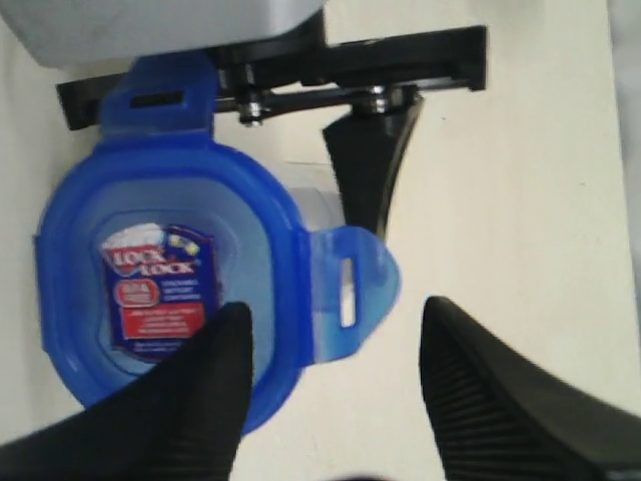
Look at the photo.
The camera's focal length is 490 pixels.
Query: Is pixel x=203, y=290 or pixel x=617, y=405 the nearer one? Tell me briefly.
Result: The nearer one is pixel x=203, y=290.
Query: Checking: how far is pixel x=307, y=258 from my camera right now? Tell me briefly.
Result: It's about 14cm away.
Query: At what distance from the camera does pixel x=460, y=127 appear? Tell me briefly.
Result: Estimated at 39cm.
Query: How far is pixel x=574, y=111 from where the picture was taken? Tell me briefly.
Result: I'd say 45cm.
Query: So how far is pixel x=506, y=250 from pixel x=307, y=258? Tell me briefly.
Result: They're about 31cm apart.
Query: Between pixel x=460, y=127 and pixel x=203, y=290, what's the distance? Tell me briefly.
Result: Around 30cm, point to point.
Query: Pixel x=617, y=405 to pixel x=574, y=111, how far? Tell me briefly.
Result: 27cm
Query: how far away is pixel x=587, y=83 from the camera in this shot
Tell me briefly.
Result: It's 46cm away.
